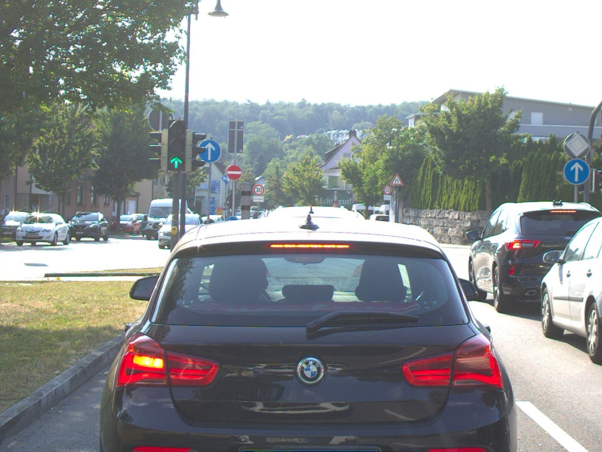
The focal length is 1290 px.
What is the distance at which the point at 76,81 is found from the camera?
16385 millimetres

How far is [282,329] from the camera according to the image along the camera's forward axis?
195 inches

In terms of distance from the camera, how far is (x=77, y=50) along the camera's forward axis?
625 inches

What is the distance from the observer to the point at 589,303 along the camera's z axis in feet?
43.6

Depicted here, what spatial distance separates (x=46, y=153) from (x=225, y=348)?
2885 inches

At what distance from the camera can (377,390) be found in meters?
4.89

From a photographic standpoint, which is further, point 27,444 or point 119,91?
point 119,91

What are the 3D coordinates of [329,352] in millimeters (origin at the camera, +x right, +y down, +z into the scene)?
(109, 477, 4890)

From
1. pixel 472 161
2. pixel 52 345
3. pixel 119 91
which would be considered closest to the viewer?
pixel 52 345

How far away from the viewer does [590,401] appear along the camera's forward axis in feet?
33.7

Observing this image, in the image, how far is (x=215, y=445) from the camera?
4.93 m

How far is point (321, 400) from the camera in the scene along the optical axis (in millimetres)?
4820

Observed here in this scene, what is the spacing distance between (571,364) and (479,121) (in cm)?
4962

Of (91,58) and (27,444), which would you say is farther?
(91,58)

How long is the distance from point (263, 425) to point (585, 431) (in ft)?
15.3

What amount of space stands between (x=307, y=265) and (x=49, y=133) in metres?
60.5

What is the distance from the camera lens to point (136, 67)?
18293 millimetres

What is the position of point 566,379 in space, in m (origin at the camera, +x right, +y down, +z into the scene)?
(2.39, 1.37, 11.60)

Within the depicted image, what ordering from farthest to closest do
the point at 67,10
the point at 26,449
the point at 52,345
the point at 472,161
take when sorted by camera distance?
the point at 472,161 → the point at 67,10 → the point at 52,345 → the point at 26,449

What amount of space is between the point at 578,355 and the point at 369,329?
9106mm

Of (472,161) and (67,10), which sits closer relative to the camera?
(67,10)

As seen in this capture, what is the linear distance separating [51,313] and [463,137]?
151ft

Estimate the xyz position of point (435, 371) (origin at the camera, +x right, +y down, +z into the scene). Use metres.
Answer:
(0.51, 0.55, 4.88)
